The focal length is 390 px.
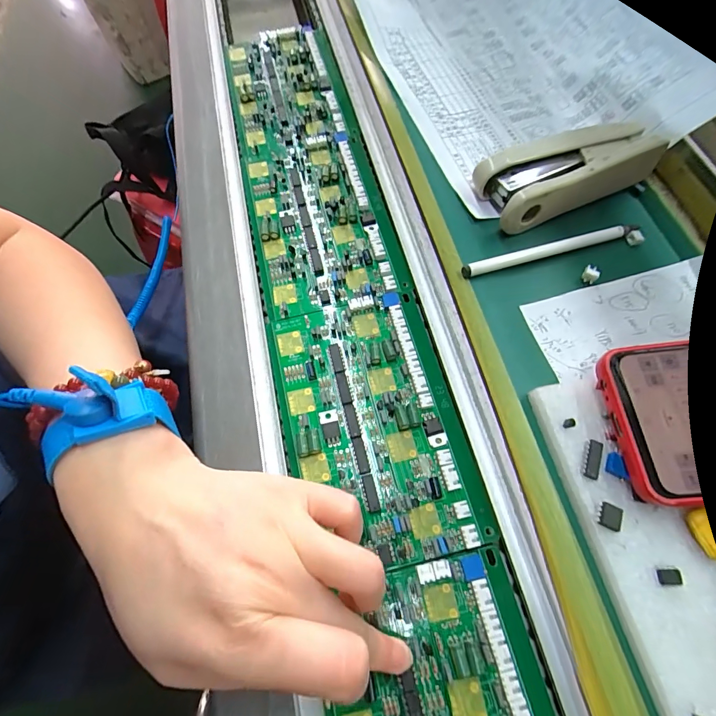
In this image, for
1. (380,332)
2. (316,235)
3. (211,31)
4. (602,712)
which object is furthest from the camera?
(211,31)

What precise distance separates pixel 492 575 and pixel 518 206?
0.211m

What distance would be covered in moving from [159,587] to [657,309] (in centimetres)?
29.6

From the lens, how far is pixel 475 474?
20.9 centimetres

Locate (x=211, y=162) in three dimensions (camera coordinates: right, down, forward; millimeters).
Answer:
(-114, -152, 301)

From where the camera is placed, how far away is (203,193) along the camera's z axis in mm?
287

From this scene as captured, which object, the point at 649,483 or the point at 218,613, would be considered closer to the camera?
the point at 218,613

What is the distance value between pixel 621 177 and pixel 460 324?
155 millimetres

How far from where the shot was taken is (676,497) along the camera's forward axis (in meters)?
0.172

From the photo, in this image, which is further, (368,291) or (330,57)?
(330,57)

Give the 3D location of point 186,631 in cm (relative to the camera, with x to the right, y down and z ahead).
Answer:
(-5.7, 9.1, 12.9)

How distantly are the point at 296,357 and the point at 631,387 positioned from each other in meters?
0.182

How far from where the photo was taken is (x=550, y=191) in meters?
0.240

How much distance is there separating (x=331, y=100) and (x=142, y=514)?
342 millimetres

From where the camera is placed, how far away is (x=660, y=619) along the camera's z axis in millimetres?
166

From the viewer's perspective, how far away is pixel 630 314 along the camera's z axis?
0.239 m

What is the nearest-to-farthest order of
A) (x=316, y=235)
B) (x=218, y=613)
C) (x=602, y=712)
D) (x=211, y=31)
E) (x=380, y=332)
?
1. (x=218, y=613)
2. (x=602, y=712)
3. (x=380, y=332)
4. (x=316, y=235)
5. (x=211, y=31)

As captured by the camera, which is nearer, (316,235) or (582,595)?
(582,595)

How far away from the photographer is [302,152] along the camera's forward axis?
0.313m

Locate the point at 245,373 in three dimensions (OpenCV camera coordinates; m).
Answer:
(-0.066, 0.009, 0.228)

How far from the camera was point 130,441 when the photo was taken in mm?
167

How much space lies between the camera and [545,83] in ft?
1.050

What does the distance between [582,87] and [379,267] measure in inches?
8.83
